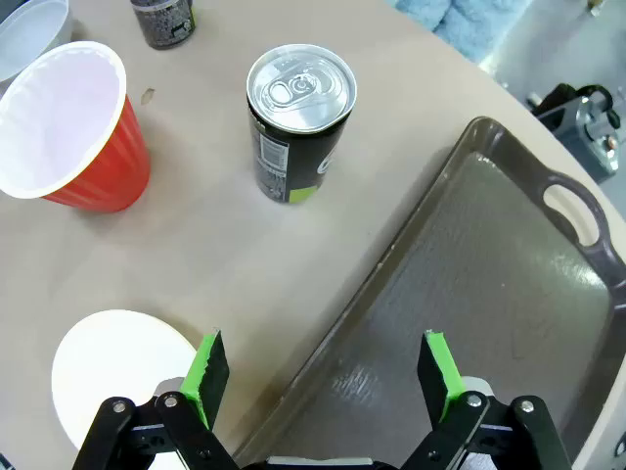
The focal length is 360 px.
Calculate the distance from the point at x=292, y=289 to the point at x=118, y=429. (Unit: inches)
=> 7.1 inches
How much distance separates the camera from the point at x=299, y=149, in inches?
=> 6.5 inches
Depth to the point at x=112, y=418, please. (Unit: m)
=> 0.078 metres
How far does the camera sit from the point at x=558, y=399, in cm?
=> 26.0 centimetres
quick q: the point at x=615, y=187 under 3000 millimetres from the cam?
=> yes
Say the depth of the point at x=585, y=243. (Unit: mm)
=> 291 millimetres
